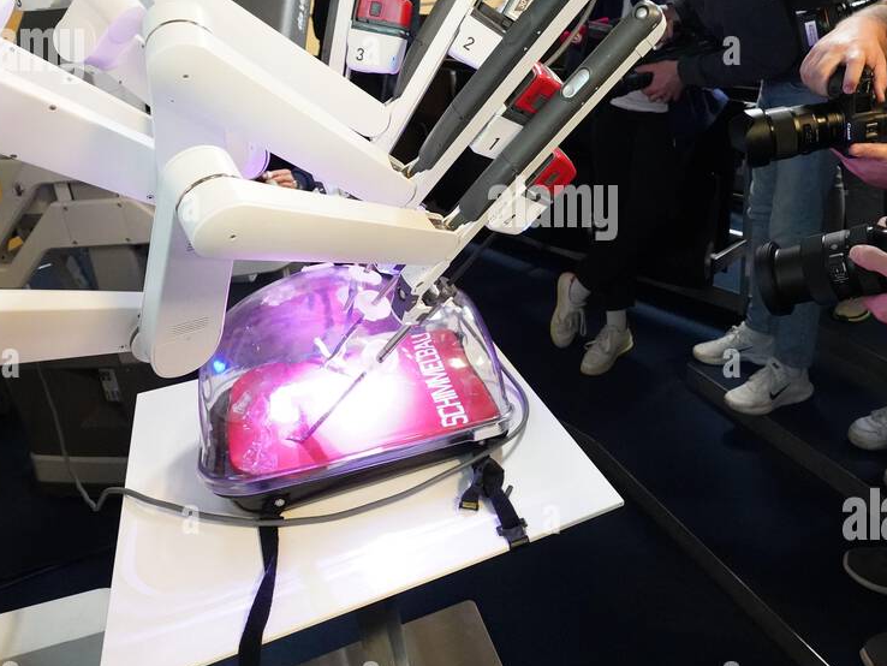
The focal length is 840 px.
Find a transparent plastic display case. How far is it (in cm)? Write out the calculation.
Position in the image: (344, 387)
Edges: (200, 412), (496, 362)
Size in the image = √((496 - 200)² + (412 - 362)²) = 300 px
Real size ≈ 34.4 cm
Depth = focal length × real size / size in the image = 840 × 34.4 / 300 = 96.3 cm
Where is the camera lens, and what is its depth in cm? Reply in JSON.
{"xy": [819, 268], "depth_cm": 94.6}
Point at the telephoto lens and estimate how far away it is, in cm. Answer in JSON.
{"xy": [813, 126], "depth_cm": 106.2}
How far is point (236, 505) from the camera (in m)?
0.903
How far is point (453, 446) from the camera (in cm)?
95.2
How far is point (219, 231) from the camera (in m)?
0.642
